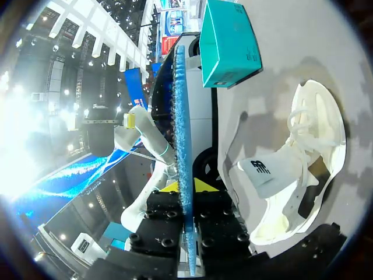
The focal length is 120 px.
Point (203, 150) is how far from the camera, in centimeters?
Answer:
Maybe 274.4 cm.
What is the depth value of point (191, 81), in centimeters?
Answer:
I'd estimate 249.9 cm.
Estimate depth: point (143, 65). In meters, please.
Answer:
The camera is 6.441 m from point (143, 65).
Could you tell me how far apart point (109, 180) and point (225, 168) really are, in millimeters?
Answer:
That's roughly 6476 mm.
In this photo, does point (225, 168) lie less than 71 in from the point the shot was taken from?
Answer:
yes
